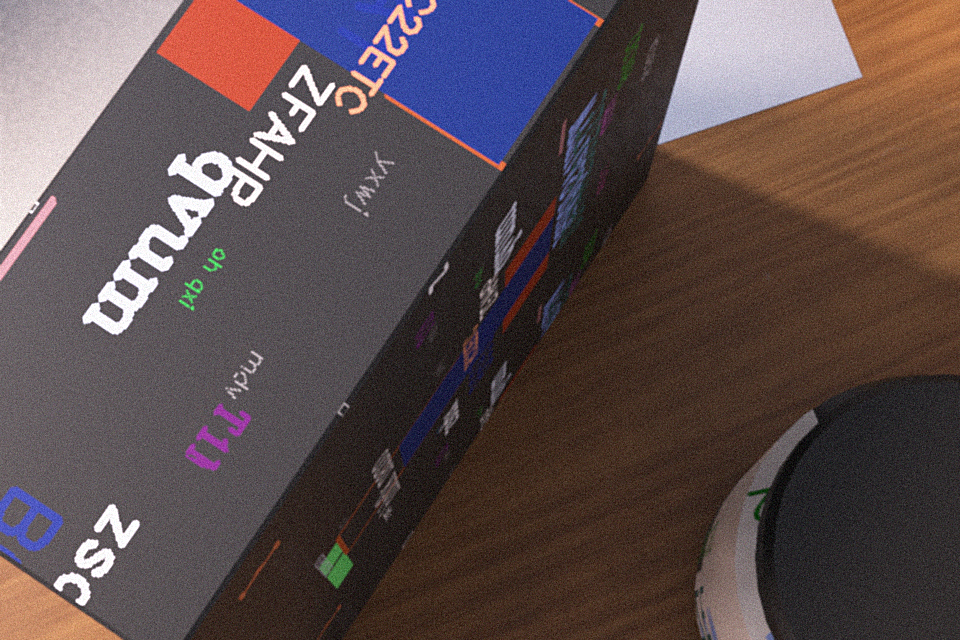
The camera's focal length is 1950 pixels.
Camera-to-pixel <683, 531> range?
approximately 49.7 centimetres
What's the range from the camera to pixel <365, 328>?
approximately 29.5 centimetres
how far between pixel <802, 524> and pixel <365, 328>
approximately 13.4 centimetres
How far would I have to move to get from pixel <277, 72> to pixel <806, 631> in a straight line?
approximately 16.3 centimetres
For the log: distance between pixel <683, 531> and pixel <542, 85>?
approximately 21.8 centimetres
